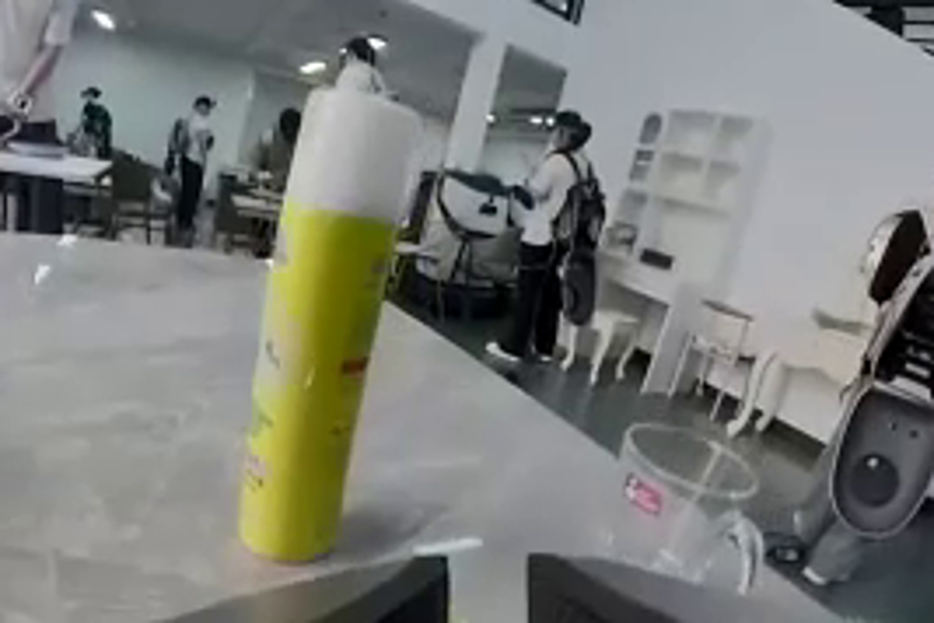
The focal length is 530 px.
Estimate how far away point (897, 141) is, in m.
2.452
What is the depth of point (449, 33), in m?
4.582
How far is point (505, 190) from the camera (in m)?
3.934
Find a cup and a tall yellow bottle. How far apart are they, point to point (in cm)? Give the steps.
Cup: pixel (694, 498), depth: about 25.1 cm
Tall yellow bottle: pixel (316, 327), depth: about 22.7 cm
Gap in the image plane: about 20.2 cm
Depth gap = 25.1 - 22.7 = 2.4 cm
Total distance = sqrt(gap in the image plane^2 + depth gap^2) = sqrt(20.2^2 + 2.4^2) = 20.3 cm
